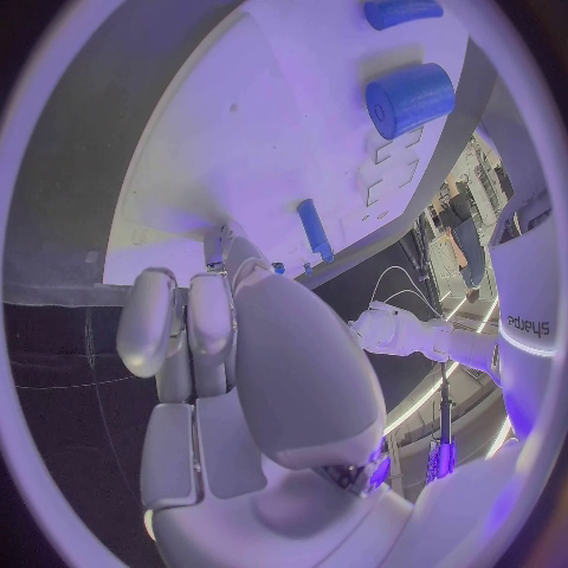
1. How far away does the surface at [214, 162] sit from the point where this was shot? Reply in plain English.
The z-distance from the camera to the surface at [214, 162] is 0.087m.
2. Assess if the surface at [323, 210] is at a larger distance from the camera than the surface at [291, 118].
Yes.
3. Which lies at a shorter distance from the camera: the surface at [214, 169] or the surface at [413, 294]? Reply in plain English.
The surface at [214, 169] and the surface at [413, 294] differ in depth, and the closer of them is the surface at [214, 169].
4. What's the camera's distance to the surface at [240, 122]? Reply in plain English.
The depth of the surface at [240, 122] is 0.071m.
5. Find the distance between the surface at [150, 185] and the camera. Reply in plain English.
Along the camera's viewing axis, the surface at [150, 185] is 0.077m out.
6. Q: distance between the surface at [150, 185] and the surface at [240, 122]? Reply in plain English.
The distance of the surface at [150, 185] from the surface at [240, 122] is about 0.065m.
